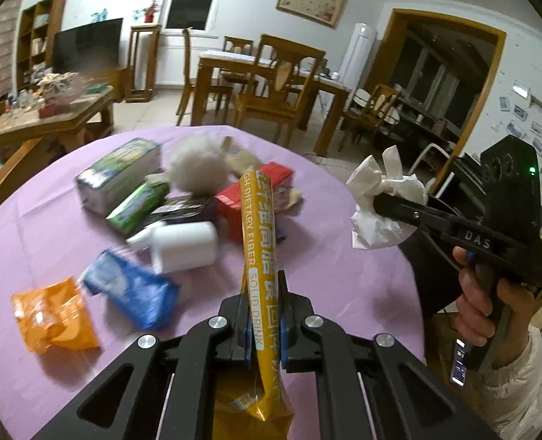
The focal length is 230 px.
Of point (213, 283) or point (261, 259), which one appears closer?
point (261, 259)

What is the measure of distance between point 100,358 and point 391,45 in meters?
4.48

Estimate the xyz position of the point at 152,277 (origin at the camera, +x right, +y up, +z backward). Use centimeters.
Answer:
(-9.7, -4.7, -16.8)

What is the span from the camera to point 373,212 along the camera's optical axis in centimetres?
17.7

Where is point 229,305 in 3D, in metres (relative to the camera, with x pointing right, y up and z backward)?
(-0.018, -0.036, -0.092)

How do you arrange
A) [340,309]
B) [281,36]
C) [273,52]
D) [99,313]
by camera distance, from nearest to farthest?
[99,313], [340,309], [273,52], [281,36]

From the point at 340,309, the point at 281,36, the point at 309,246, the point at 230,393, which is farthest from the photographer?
the point at 281,36

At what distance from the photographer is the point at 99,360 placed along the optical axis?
0.344 ft

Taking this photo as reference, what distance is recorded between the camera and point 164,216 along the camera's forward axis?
0.21 m

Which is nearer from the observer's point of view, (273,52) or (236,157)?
(236,157)

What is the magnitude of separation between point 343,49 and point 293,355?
4.08m

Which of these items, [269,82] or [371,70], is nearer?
[269,82]

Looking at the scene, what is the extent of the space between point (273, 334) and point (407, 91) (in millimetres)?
4939

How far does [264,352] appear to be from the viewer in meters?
0.07

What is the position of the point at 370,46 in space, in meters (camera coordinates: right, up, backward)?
(1.506, 2.623, -2.493)

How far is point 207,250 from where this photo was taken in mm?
181

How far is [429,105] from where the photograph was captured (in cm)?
359.7

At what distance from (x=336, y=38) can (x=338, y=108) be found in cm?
202.4

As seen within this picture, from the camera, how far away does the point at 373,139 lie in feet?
8.98

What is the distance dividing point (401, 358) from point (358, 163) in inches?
105.83

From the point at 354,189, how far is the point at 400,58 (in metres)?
4.78

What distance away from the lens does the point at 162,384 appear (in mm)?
54

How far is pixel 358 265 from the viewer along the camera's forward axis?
0.776 ft
